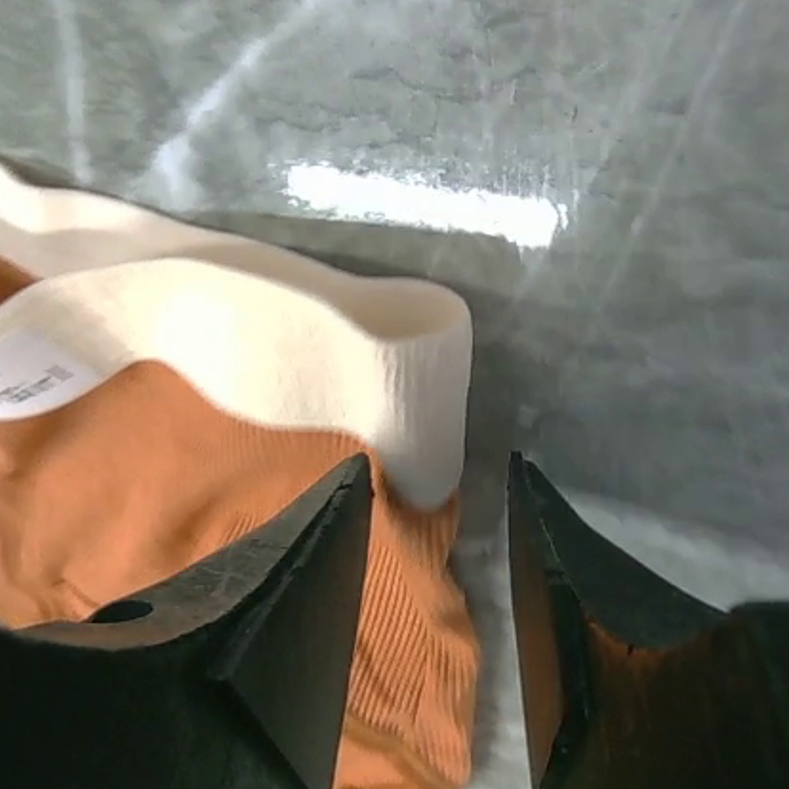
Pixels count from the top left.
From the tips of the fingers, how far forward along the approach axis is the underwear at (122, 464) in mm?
38
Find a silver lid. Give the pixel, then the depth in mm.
Not visible
